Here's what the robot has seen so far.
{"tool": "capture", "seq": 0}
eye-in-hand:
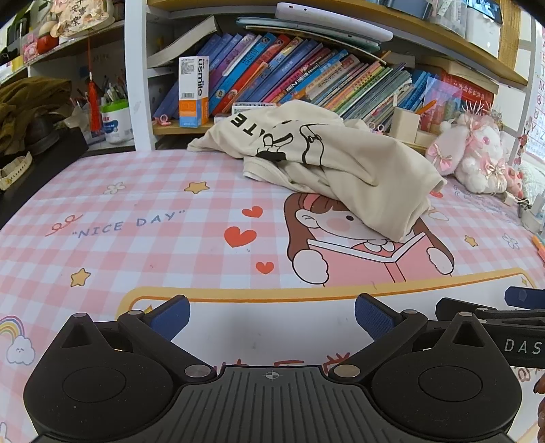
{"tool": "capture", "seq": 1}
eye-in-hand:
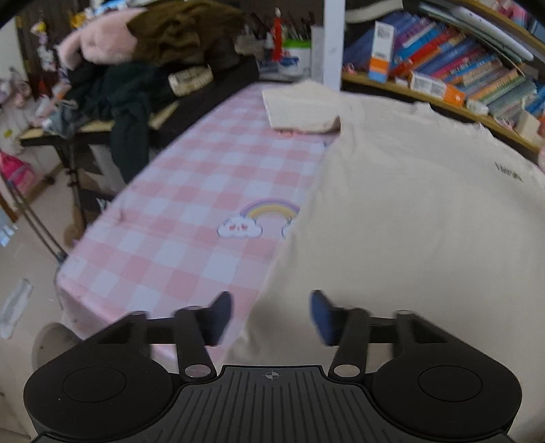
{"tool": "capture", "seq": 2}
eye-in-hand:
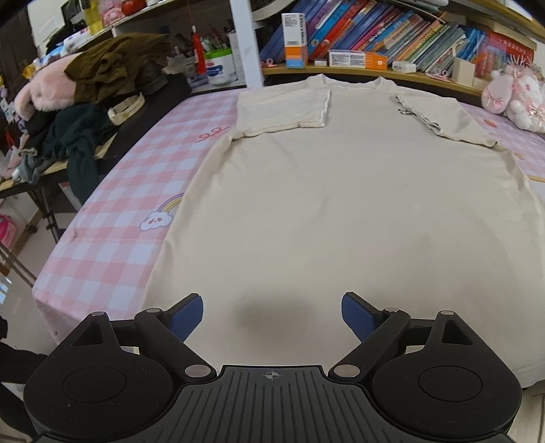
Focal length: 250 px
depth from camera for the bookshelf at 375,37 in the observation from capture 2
The depth is 17.8 inches.
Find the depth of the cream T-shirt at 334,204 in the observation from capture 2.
9.5 inches or so.
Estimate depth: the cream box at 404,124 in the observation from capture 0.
Maybe 18.0 inches.
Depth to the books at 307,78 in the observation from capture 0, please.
Looks like 17.7 inches.
